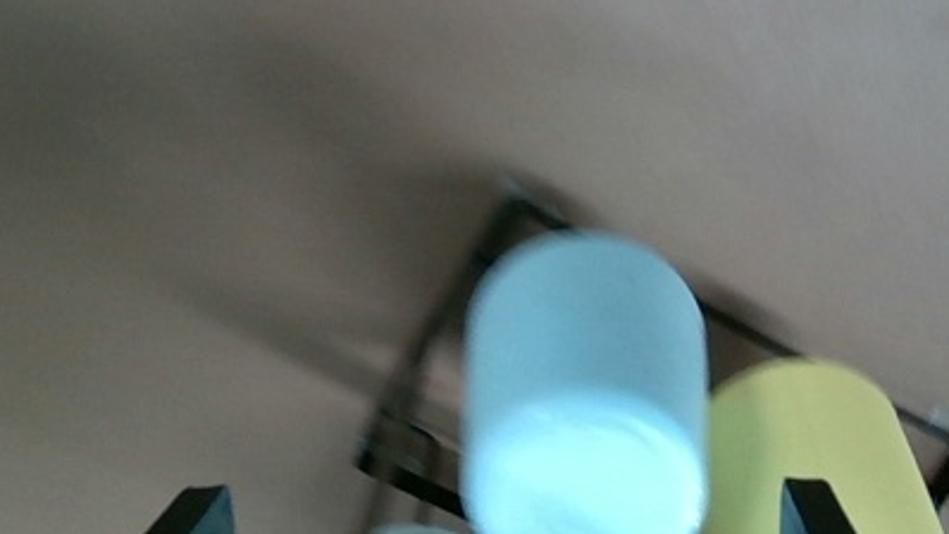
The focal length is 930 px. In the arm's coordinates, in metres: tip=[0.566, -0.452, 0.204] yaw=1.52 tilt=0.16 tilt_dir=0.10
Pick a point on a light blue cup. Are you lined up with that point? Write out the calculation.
Light blue cup: pixel (582, 413)
Where the gripper would land: (526, 248)
Error right in the picture ≈ 0.014 m
Error up in the picture ≈ -0.015 m
Picture right, in the arm's axes = (cos(yaw), sin(yaw)) = (cos(1.52), sin(1.52)) = (0.051, 0.999)
Picture up, in the arm's axes = (-sin(yaw), cos(yaw)) = (-0.999, 0.051)
Move = error right · picture right + error up · picture up = 0.014 · (0.051, 0.999) + (-0.015) · (-0.999, 0.051) = (0.016, 0.013) m
Goal = tip + move = (0.566, -0.452) + (0.016, 0.013) = (0.582, -0.439) m
Length of the move = √(0.016² + 0.013²) = 0.021 m
Lined up (within 0.02 m)? 0.021 ≥ 0.02, so no
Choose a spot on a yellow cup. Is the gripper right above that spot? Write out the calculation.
Yellow cup: pixel (811, 420)
Where the gripper would land: (526, 248)
Error right in the picture ≈ 0.086 m
Error up in the picture ≈ -0.052 m
Picture right, in the arm's axes = (cos(yaw), sin(yaw)) = (cos(1.52), sin(1.52)) = (0.051, 0.999)
Picture up, in the arm's axes = (-sin(yaw), cos(yaw)) = (-0.999, 0.051)
Move = error right · picture right + error up · picture up = 0.086 · (0.051, 0.999) + (-0.052) · (-0.999, 0.051) = (0.056, 0.083) m
Goal = tip + move = (0.566, -0.452) + (0.056, 0.083) = (0.622, -0.369) m
Length of the move = √(0.056² + 0.083²) = 0.100 m
Lined up (within 0.02 m)? 0.100 ≥ 0.02, so no
